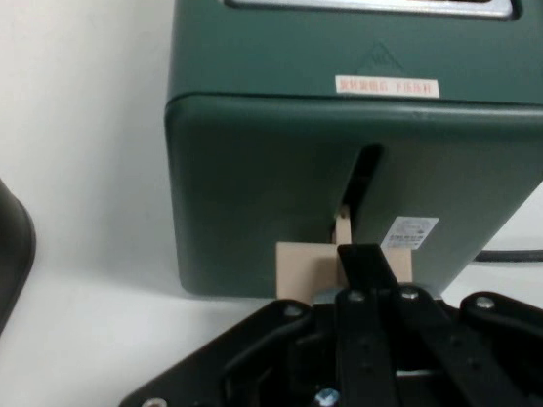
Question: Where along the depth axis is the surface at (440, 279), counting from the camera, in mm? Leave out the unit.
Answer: 274

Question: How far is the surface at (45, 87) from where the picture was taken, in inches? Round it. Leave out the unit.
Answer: 14

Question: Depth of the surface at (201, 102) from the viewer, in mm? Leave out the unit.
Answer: 166

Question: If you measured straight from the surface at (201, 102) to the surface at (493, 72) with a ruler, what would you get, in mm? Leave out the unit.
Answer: 87

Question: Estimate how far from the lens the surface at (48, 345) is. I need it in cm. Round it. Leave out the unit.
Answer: 28

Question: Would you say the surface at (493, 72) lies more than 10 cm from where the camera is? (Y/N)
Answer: Y

